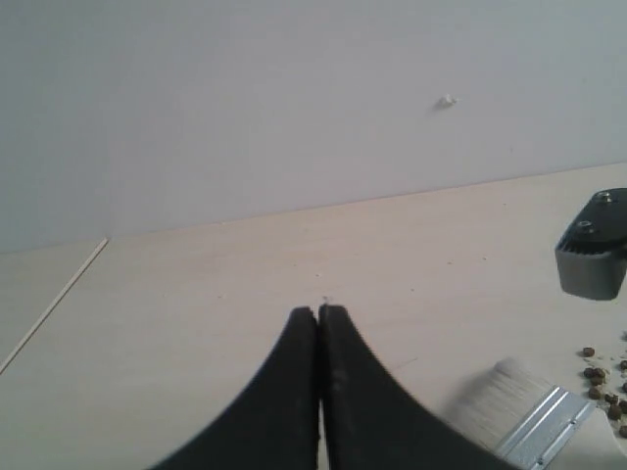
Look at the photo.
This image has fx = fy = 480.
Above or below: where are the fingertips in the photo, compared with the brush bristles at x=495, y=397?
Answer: above
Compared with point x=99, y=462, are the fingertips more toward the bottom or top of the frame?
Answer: top
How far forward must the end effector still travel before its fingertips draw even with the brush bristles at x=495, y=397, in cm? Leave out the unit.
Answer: 18.2
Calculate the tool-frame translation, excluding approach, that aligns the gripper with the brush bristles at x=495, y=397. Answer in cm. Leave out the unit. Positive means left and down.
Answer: -13.1, 17.7
